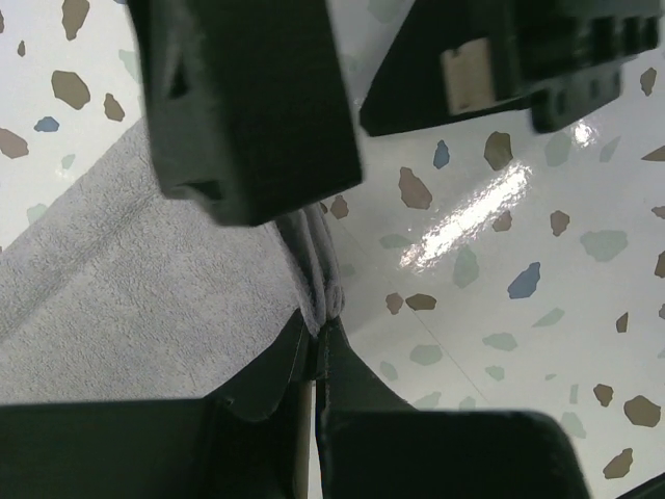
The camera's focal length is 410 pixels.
The real-world distance between the surface at x=367, y=92 and the surface at x=595, y=332 is approximately 15.1cm.
The real-world distance between the surface at x=647, y=272 and the surface at x=579, y=410 is approximately 7.3cm.
The real-world distance between the surface at x=100, y=25 and the surface at x=124, y=197 is approximately 7.4cm.
The surface at x=579, y=410 sits 19.6cm from the camera.
The surface at x=124, y=197 lies at roughly 18.2cm from the camera.
